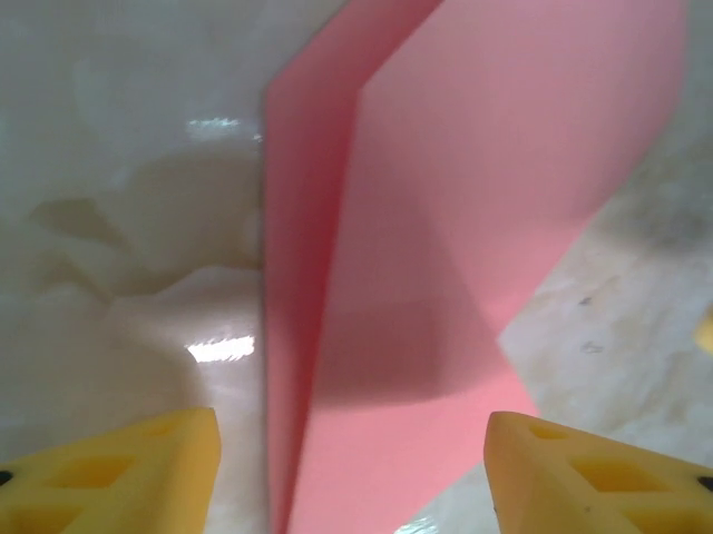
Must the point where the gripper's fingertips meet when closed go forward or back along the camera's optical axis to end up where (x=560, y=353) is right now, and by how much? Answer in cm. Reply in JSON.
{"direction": "forward", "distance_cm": 7.2}

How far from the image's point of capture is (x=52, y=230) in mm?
76

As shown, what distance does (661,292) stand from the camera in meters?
0.186

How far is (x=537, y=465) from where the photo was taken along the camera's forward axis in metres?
0.069

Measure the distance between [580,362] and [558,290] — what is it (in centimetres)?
4.3

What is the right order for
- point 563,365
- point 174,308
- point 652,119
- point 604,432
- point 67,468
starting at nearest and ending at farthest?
point 67,468 < point 174,308 < point 652,119 < point 563,365 < point 604,432

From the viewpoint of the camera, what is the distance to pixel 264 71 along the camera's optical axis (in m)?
0.083

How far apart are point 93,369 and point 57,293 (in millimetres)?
18

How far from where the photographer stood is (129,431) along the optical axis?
78 millimetres

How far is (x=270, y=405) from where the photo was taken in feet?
0.358

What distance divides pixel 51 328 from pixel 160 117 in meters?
0.044

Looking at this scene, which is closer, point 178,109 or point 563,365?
point 178,109

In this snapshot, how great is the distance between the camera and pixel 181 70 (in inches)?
3.00

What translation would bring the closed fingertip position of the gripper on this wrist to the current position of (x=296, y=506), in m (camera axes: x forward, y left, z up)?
(0.026, 0.015, -0.031)

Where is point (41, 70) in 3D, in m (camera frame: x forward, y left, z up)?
(0.068, 0.048, 0.031)

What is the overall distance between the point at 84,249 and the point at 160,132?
0.025 meters

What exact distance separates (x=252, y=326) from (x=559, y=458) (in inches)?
2.62

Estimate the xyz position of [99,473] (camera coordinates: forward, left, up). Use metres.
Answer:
(0.071, 0.041, -0.033)

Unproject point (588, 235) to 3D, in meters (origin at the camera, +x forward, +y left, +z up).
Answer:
(0.148, -0.081, 0.012)

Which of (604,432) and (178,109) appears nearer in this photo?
(178,109)

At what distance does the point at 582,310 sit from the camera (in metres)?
0.162

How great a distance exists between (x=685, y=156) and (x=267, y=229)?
159 mm

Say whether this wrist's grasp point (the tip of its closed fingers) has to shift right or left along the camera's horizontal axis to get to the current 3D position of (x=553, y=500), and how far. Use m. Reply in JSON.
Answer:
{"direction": "right", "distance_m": 0.029}

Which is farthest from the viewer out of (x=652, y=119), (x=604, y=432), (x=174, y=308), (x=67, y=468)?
(x=604, y=432)

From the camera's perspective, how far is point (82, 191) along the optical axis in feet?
0.249

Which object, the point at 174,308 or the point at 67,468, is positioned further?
the point at 174,308

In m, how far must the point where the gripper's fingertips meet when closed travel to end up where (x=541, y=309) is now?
0.089
